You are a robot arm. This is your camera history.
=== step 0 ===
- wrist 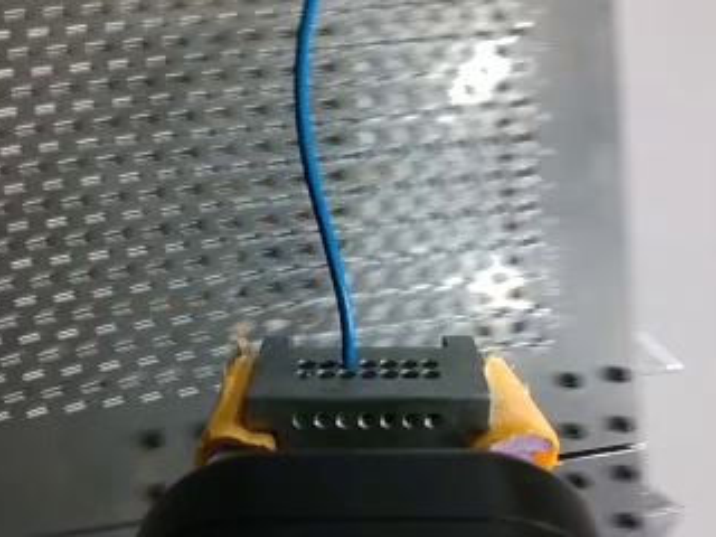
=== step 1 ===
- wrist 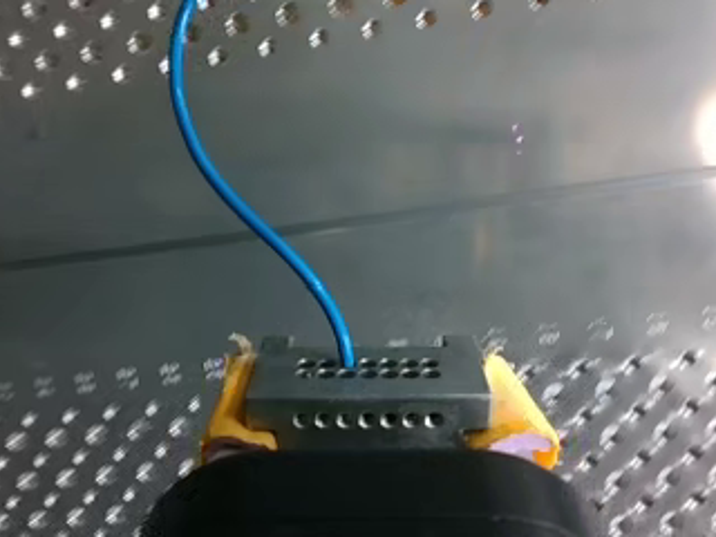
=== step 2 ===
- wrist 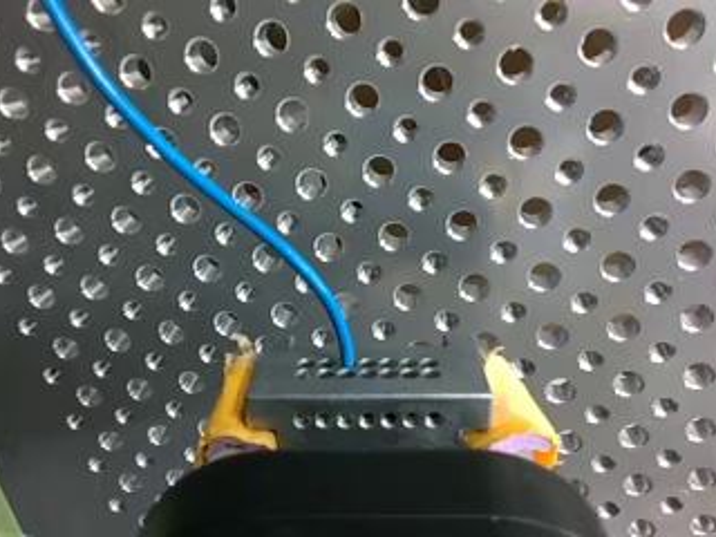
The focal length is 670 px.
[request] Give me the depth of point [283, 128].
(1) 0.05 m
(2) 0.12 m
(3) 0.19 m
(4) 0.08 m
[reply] (3) 0.19 m
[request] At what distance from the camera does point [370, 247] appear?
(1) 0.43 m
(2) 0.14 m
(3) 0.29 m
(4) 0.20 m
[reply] (4) 0.20 m
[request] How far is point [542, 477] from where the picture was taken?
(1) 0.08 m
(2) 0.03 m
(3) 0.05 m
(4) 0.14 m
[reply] (1) 0.08 m
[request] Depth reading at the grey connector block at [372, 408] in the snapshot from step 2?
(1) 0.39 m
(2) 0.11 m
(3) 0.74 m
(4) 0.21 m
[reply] (2) 0.11 m
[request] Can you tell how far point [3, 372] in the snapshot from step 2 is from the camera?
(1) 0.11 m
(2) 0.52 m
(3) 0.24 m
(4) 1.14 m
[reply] (3) 0.24 m
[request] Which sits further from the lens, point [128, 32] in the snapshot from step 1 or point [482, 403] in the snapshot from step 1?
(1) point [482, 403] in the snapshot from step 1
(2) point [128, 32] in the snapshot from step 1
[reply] (2) point [128, 32] in the snapshot from step 1
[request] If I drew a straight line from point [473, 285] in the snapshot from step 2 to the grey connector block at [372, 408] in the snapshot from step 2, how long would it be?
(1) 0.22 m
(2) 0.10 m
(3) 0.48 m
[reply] (2) 0.10 m
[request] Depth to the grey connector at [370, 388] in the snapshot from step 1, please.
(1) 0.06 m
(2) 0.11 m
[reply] (2) 0.11 m
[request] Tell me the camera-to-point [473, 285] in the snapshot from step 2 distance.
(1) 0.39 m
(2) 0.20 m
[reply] (2) 0.20 m
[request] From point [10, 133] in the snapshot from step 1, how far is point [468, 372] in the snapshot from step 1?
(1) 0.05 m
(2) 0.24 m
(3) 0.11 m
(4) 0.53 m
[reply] (2) 0.24 m
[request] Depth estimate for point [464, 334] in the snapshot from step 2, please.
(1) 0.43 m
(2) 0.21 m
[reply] (2) 0.21 m
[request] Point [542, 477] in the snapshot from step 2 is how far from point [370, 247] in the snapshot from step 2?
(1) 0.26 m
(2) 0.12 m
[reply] (2) 0.12 m
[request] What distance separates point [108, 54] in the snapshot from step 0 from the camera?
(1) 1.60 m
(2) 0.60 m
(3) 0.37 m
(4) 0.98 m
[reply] (3) 0.37 m
